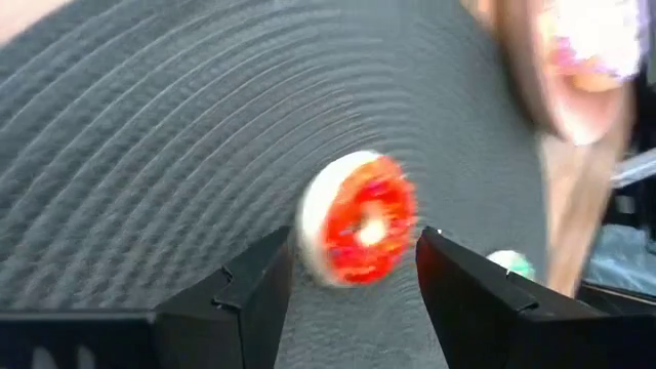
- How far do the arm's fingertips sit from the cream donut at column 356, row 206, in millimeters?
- 13mm
